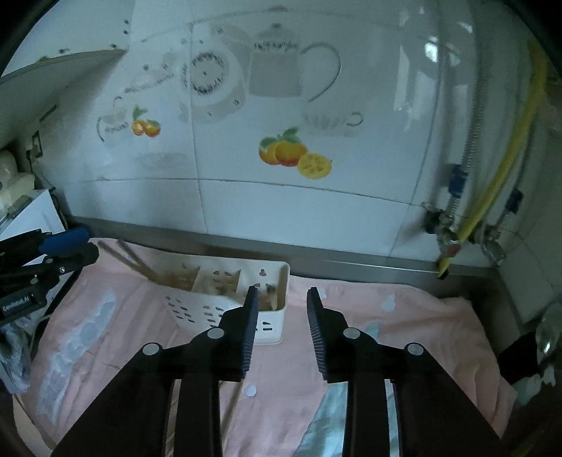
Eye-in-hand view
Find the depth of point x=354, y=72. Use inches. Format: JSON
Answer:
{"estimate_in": 7.5}
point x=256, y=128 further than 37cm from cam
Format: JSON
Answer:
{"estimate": false}
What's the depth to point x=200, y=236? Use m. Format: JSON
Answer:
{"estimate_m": 0.384}
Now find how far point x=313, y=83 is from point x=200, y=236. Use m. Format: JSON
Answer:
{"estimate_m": 0.315}
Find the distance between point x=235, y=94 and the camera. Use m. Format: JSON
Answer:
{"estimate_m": 0.230}
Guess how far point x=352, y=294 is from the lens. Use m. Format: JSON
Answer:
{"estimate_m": 0.366}
